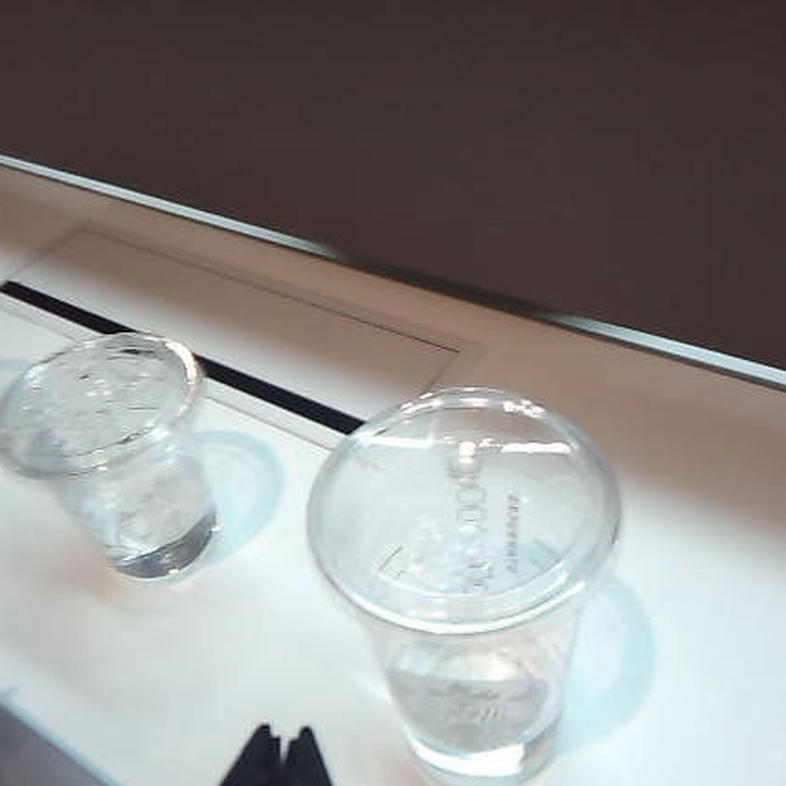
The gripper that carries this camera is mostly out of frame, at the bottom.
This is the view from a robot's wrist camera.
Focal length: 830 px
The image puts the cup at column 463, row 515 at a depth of 25.3 centimeters.
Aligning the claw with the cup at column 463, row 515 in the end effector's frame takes 3.5 centimeters to the right and 7.1 centimeters down.
